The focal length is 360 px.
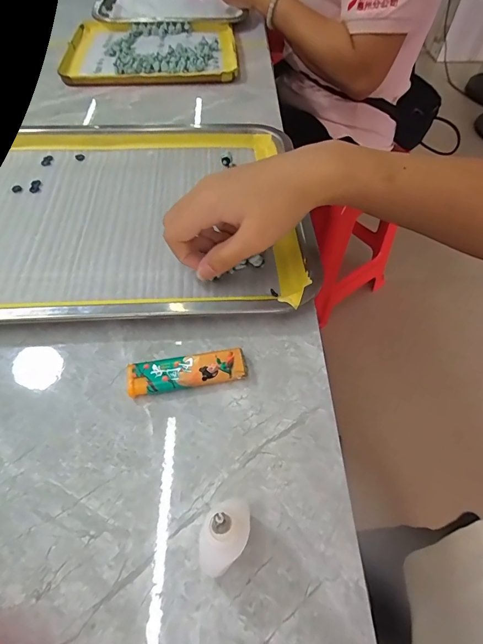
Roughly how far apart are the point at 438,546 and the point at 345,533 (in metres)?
0.200

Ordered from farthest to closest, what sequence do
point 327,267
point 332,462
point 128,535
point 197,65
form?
point 327,267, point 197,65, point 332,462, point 128,535

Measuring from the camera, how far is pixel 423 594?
293 mm

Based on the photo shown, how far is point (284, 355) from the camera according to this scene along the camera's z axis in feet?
0.858

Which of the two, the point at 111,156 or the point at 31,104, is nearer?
the point at 111,156

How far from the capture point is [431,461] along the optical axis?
1136 millimetres

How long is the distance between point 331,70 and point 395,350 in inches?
31.32

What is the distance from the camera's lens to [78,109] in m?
0.451

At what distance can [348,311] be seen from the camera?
112.7 centimetres

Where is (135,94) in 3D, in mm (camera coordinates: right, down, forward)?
(-138, -298, 474)

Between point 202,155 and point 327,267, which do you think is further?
point 327,267

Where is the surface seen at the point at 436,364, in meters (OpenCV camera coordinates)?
(0.582, 0.127, 1.080)

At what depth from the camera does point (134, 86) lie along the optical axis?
47.8 cm

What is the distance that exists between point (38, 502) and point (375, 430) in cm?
115.2

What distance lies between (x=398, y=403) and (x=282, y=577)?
42.83 inches

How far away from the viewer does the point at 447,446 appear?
1120 mm

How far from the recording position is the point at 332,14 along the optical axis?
1.922ft

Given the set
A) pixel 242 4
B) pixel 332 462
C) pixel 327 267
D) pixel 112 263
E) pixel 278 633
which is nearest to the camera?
pixel 278 633

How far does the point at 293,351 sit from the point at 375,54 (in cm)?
54.4

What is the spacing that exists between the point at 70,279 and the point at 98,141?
0.639 ft

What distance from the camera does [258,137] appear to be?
1.322ft

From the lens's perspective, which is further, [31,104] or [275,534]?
[31,104]

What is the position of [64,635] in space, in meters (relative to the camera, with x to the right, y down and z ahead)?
(-0.085, 0.150, 0.173)
